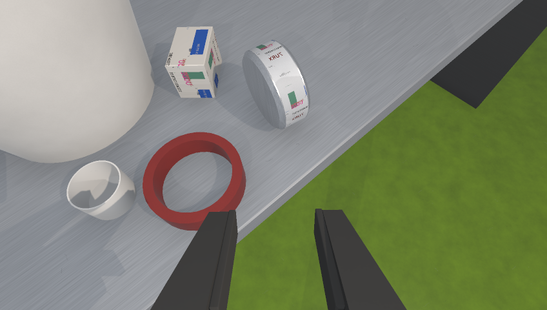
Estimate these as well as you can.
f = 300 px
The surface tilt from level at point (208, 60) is 89 deg.
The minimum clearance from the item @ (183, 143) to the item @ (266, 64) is 48 mm.
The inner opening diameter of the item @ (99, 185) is 47 mm.
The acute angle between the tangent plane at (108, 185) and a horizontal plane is 0 deg.
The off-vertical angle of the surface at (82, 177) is 1 deg.
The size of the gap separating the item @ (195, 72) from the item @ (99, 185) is 111 mm.
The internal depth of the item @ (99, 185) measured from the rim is 30 mm.
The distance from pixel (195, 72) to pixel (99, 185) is 154 mm.
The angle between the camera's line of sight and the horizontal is 61 deg.
